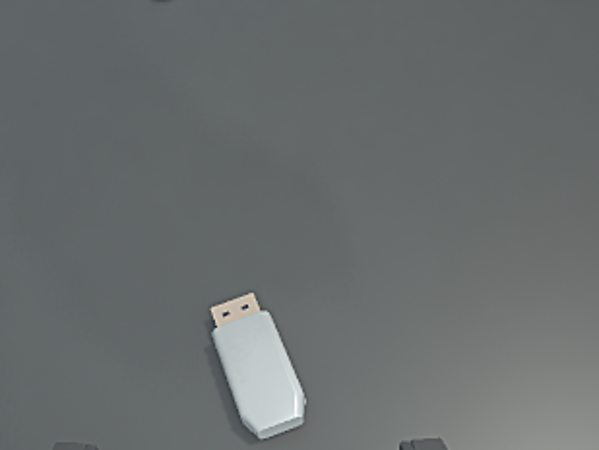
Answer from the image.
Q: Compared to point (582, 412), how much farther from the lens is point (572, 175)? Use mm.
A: 58 millimetres.
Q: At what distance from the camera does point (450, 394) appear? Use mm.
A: 166 millimetres.
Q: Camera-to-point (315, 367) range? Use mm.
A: 175 millimetres.
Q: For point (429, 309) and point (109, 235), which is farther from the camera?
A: Point (109, 235).
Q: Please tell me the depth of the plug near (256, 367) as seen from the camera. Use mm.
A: 166 millimetres.
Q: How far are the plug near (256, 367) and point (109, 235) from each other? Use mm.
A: 85 millimetres.
